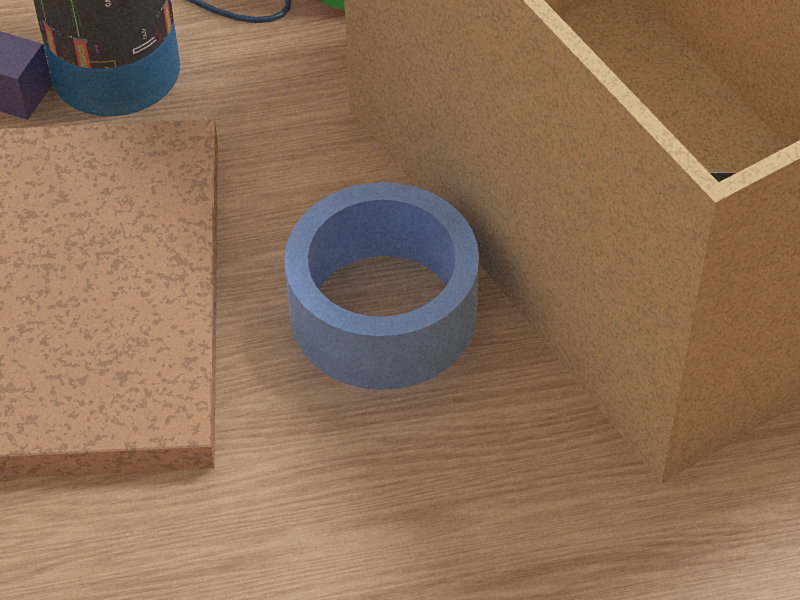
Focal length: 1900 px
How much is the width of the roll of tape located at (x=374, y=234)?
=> approx. 96 mm
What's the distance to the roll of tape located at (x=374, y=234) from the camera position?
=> approx. 1021 mm
